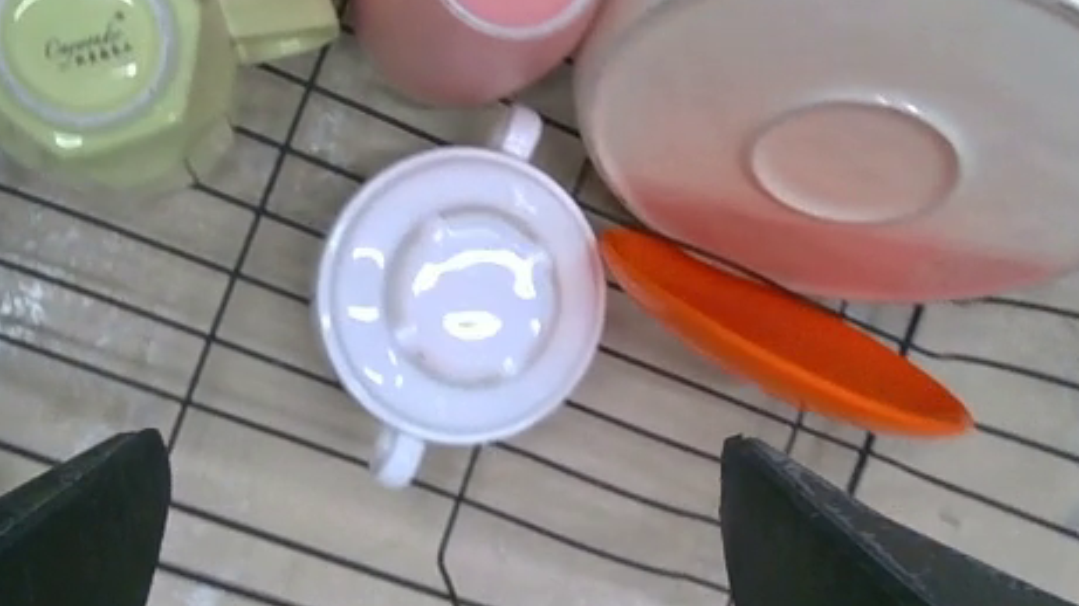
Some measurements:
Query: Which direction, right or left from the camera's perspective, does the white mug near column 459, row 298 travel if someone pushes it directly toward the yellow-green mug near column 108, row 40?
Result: Left.
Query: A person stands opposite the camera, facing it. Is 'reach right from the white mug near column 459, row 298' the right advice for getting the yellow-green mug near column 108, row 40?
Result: Yes.
